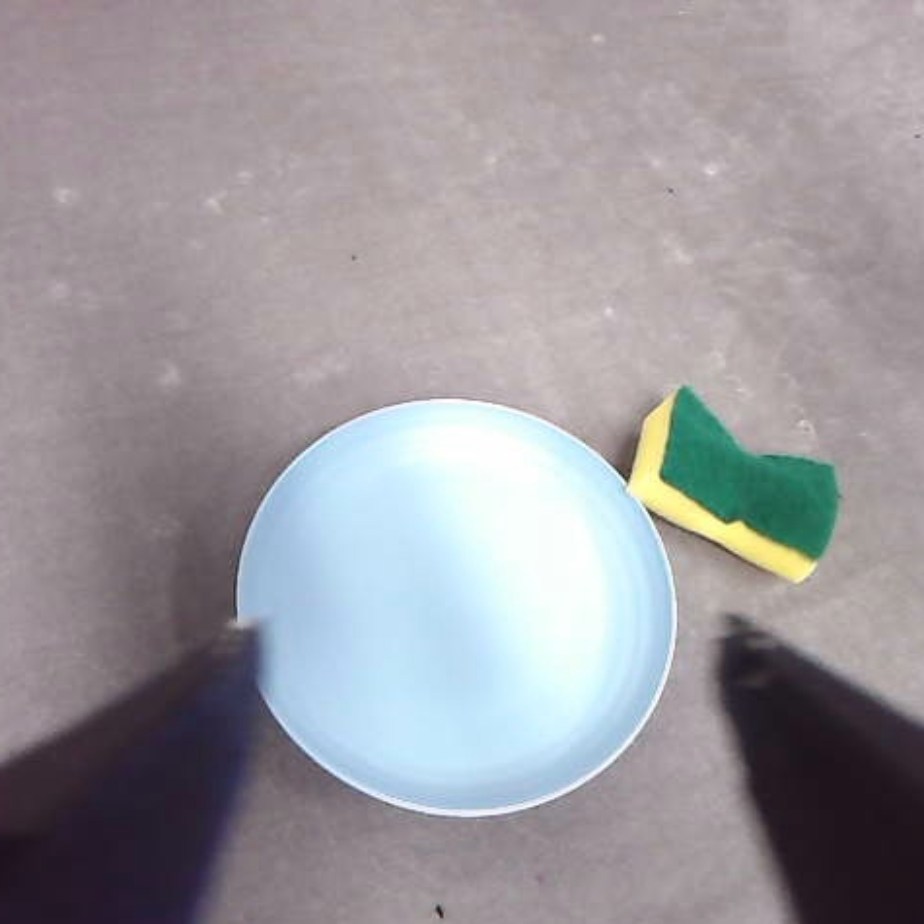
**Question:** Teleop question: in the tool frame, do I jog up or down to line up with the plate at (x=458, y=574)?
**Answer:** down

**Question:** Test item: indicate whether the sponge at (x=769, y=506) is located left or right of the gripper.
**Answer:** right

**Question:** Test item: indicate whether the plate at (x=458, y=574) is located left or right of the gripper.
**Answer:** left

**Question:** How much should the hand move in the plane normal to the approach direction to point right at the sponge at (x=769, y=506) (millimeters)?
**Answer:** right: 136 millimeters, then down: 97 millimeters

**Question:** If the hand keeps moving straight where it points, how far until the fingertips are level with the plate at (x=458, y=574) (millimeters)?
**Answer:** 267 millimeters

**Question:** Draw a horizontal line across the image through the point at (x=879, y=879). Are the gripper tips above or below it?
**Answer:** above

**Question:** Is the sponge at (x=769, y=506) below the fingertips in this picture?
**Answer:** no

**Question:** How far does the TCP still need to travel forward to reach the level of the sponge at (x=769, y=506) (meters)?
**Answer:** 0.283 meters

